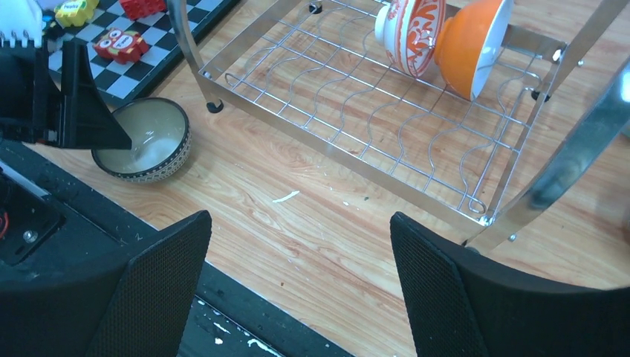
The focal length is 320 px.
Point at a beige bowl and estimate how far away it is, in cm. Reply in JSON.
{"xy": [151, 118], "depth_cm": 40.8}
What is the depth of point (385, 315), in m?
0.32
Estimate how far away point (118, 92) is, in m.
0.46
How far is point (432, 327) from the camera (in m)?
0.10
